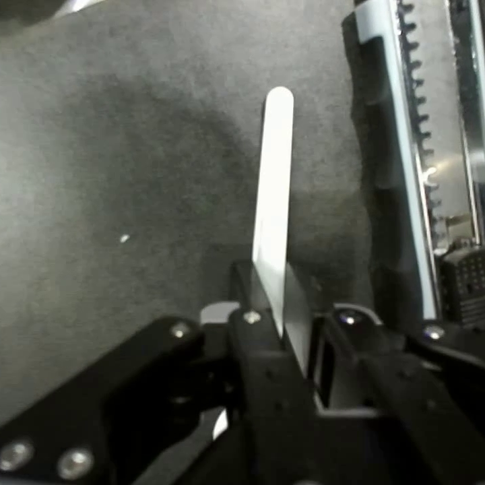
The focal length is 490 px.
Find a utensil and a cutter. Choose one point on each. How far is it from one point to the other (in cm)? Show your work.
Utensil: pixel (274, 155), depth ≈ 15.9 cm
Cutter: pixel (446, 155), depth ≈ 14.1 cm
Gap across the image ≈ 4.6 cm
Depth gap = 15.9 - 14.1 = 1.8 cm
Total distance = √(gap across the image² + depth gap²) = √(4.6² + 1.8²) = 4.9 cm
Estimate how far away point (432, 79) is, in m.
0.14
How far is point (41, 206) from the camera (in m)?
0.17
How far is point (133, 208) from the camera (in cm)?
16.6
